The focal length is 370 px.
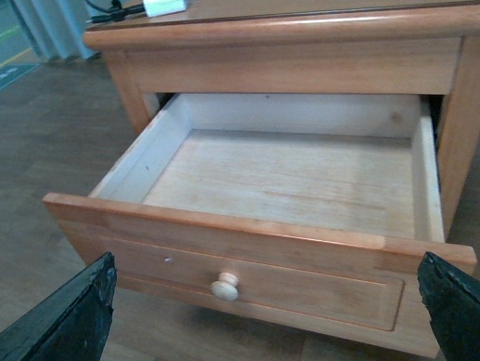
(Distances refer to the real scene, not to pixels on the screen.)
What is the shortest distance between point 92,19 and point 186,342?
1.771 ft

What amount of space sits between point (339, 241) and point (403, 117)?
0.952ft

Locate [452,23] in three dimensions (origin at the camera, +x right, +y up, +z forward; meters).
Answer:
(0.192, 0.142, 0.335)

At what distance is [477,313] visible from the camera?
0.263ft

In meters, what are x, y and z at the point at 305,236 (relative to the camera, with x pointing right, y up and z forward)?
(0.049, -0.042, 0.279)

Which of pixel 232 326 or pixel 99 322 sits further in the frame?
pixel 232 326

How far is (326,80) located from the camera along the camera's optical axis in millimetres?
417

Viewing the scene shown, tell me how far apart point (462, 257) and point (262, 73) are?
0.927 ft

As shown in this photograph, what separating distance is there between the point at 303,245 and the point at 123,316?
22.12 inches

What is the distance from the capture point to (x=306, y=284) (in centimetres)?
31.4

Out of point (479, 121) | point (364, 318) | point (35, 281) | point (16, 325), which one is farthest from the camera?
point (35, 281)

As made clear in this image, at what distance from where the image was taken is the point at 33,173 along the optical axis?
1.168 meters

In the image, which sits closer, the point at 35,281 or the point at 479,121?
the point at 479,121

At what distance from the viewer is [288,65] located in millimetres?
417

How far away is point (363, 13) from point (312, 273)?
0.821 ft

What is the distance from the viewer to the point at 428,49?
364mm

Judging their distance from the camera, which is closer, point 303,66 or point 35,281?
point 303,66

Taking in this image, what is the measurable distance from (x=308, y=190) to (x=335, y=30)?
0.189 metres

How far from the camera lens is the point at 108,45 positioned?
0.462 meters

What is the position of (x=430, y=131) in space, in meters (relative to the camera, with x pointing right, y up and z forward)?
(0.210, 0.055, 0.411)

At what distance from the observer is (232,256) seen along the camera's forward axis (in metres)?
0.322

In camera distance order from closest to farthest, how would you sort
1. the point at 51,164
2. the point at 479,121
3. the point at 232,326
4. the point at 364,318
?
the point at 364,318, the point at 479,121, the point at 232,326, the point at 51,164

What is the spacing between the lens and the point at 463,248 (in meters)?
0.254
